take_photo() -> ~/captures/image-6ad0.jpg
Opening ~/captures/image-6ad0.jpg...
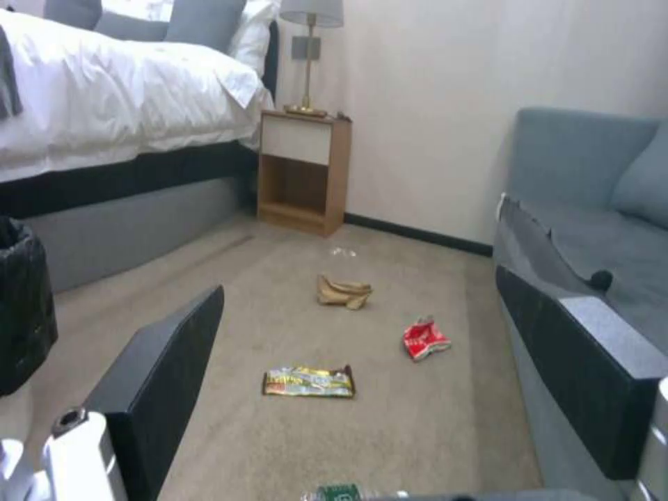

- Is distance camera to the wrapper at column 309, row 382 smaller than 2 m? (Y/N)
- Y
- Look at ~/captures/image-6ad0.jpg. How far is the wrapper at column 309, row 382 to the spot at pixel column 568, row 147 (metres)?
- 1.38 m
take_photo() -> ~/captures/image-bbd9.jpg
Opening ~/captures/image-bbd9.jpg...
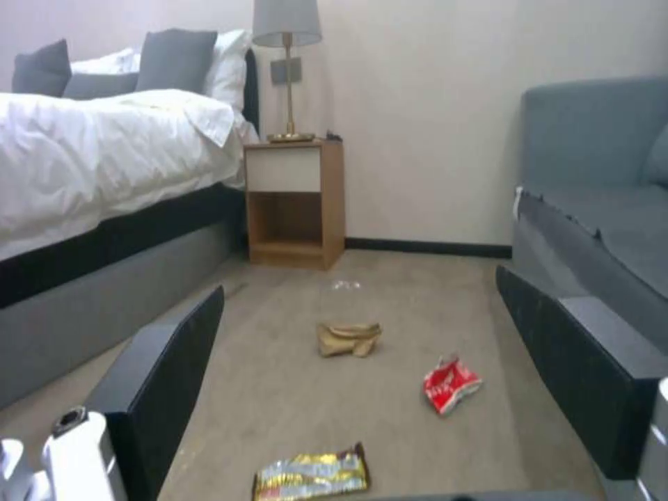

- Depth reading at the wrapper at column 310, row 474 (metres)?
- 0.62 m
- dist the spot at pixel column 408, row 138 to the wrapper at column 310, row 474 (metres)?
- 1.35 m
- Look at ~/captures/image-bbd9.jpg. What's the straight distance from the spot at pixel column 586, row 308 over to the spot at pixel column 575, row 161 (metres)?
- 1.52 m
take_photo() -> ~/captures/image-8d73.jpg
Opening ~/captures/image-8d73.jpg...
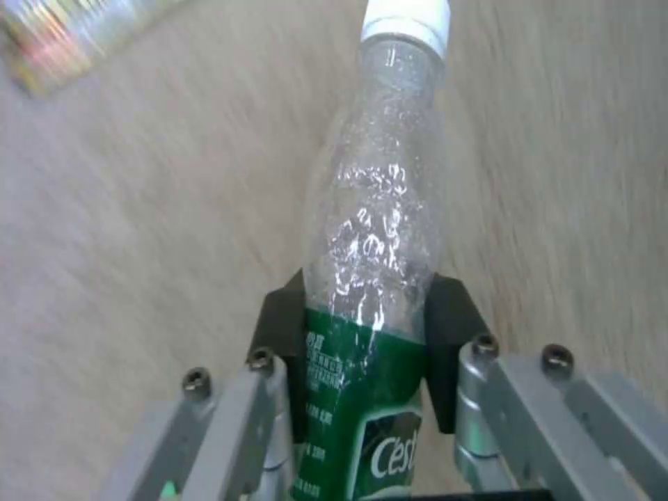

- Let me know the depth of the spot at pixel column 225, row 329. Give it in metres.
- 0.21 m
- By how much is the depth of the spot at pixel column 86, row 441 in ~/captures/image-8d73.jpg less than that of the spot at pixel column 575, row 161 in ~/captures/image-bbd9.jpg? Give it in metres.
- 1.11 m
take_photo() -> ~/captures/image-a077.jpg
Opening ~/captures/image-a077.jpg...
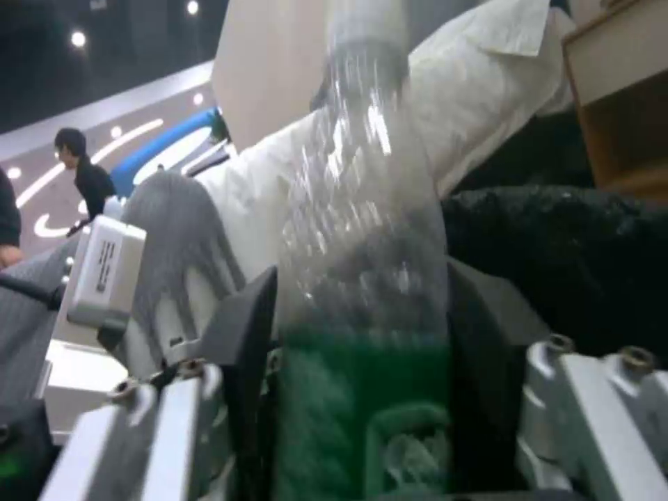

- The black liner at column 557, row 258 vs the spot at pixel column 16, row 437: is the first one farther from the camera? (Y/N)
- Y
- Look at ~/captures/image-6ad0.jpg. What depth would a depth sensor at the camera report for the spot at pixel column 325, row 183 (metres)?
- 2.00 m
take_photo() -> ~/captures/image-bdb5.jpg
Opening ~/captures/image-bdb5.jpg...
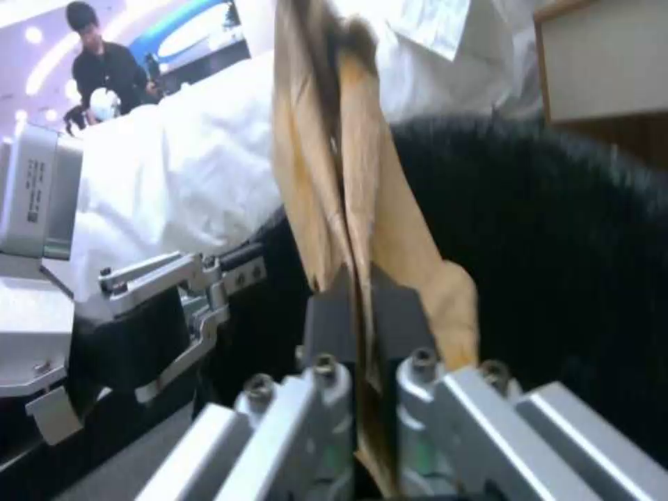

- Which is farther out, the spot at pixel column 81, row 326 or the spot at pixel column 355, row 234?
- the spot at pixel column 81, row 326
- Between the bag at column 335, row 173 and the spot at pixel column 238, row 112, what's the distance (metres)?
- 0.44 m
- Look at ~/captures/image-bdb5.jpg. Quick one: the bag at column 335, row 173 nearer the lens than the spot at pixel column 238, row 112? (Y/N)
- Y
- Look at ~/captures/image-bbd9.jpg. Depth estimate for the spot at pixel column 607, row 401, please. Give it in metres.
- 0.08 m
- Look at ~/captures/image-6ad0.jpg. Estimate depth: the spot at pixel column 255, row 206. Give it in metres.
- 2.10 m
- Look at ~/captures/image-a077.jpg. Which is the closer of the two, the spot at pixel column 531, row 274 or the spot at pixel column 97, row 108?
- the spot at pixel column 531, row 274
